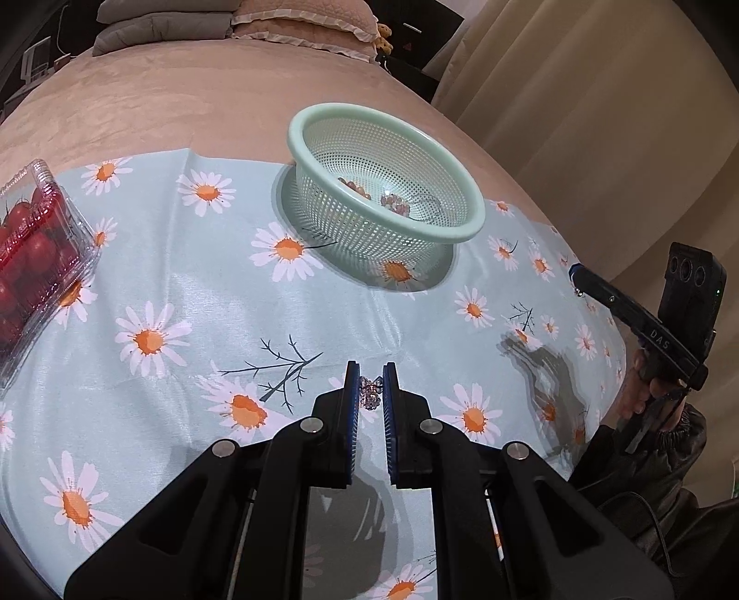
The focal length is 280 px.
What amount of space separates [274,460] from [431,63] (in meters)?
2.11

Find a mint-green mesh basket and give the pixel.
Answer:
[467, 194]

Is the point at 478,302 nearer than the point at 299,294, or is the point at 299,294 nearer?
the point at 299,294

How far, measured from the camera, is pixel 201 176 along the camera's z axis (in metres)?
0.22

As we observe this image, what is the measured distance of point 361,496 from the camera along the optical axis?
14.8 centimetres

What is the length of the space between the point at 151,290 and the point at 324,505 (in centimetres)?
17.8

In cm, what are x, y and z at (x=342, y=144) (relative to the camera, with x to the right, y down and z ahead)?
(-3.2, -18.9, 30.7)

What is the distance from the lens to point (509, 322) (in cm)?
30.9

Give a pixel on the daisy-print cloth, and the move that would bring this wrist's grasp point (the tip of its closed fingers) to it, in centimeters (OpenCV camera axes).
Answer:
(194, 296), offset (-11.8, -3.8, 3.7)

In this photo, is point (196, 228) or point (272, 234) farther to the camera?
point (272, 234)

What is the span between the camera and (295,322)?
197 millimetres

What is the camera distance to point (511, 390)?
250 mm

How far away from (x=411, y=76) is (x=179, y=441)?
6.214 ft

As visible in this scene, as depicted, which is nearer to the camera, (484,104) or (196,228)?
(196,228)

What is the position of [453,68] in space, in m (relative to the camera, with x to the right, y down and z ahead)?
(0.487, -1.350, 1.185)

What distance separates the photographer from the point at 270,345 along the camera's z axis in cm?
17.9

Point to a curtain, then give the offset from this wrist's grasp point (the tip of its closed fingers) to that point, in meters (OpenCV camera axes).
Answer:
(578, 116), offset (0.885, -0.819, 0.633)

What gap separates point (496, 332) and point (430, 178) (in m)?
0.20

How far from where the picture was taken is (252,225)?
22.1 centimetres

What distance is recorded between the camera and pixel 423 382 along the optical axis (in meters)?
0.22
